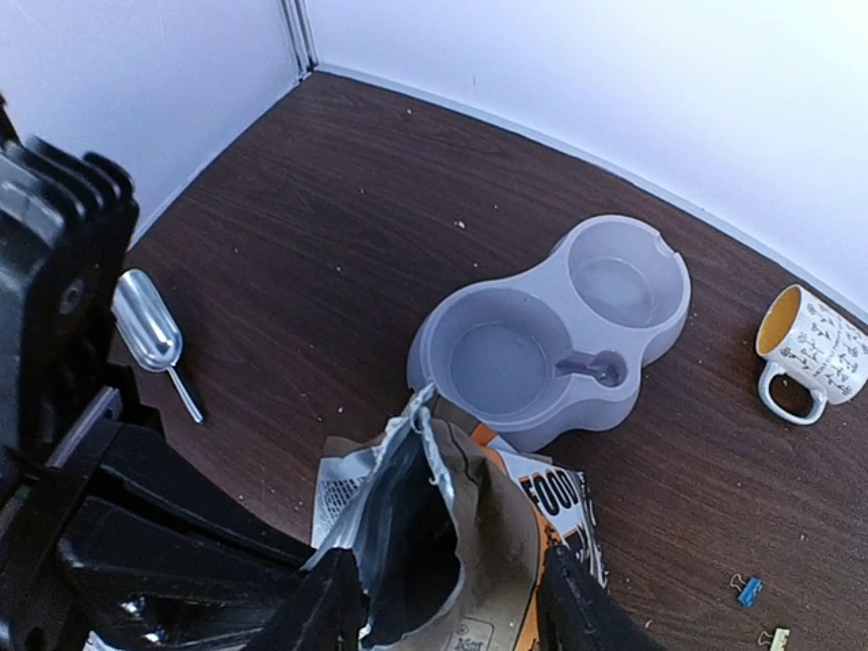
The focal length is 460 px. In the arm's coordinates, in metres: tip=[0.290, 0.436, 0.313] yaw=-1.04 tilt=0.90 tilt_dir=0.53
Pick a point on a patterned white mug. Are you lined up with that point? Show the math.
Patterned white mug: pixel (806, 342)
Where the gripper would land if lowered straight down: (448, 564)
Gap right in the image ~ 0.355 m
Gap up in the image ~ 0.149 m
Image right, in the arm's axes = (cos(yaw), sin(yaw)) = (cos(-1.04), sin(-1.04)) = (0.506, -0.862)
Image up, in the arm's axes = (-sin(yaw), cos(yaw)) = (0.862, 0.506)
Move = gap right * image right + gap up * image up = 0.355 * (0.506, -0.862) + 0.149 * (0.862, 0.506) = (0.308, -0.231) m
Target = tip + move = (0.290, 0.436) + (0.308, -0.231) = (0.598, 0.205) m
Length of the move = sqrt(0.308**2 + (-0.231)**2) = 0.385 m
Lined up (within 0.02 m)? 0.385 >= 0.02, so no
